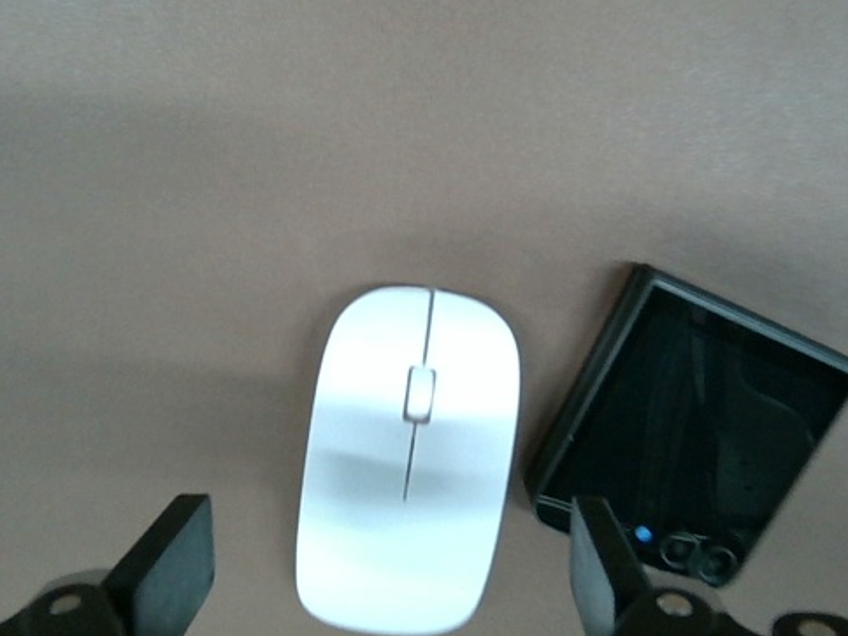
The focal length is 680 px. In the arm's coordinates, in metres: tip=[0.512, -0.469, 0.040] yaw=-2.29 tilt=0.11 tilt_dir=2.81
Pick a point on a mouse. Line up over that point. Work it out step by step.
Mouse: at (413, 461)
Where the gripper would land: (392, 499)
Error right in the image ≈ 0.005 m
Error up in the image ≈ 0.011 m
Image right, in the arm's axes = (cos(yaw), sin(yaw)) = (cos(-2.29), sin(-2.29)) = (-0.659, -0.752)
Image up, in the arm's axes = (-sin(yaw), cos(yaw)) = (0.752, -0.659)
Move = error right · image right + error up · image up = 0.005 · (-0.659, -0.752) + 0.011 · (0.752, -0.659) = (0.005, -0.011) m
New position = tip + move = (0.512, -0.469) + (0.005, -0.011) = (0.517, -0.480) m
Length of the move = √(0.005² + (-0.011)²) = 0.012 m
Lined up to begin with (within 0.02 m)? 0.012 < 0.02, so yes
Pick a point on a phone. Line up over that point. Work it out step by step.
Phone: at (690, 419)
Where the gripper would land: (392, 499)
Error right in the image ≈ 0.084 m
Error up in the image ≈ 0.018 m
Image right, in the arm's axes = (cos(yaw), sin(yaw)) = (cos(-2.29), sin(-2.29)) = (-0.659, -0.752)
Image up, in the arm's axes = (-sin(yaw), cos(yaw)) = (0.752, -0.659)
Move = error right · image right + error up · image up = 0.084 · (-0.659, -0.752) + 0.018 · (0.752, -0.659) = (-0.042, -0.075) m
New position = tip + move = (0.512, -0.469) + (-0.042, -0.075) = (0.470, -0.544) m
Length of the move = √((-0.042)² + (-0.075)²) = 0.086 m
Lined up to begin with (within 0.02 m)? 0.086 ≥ 0.02, so no
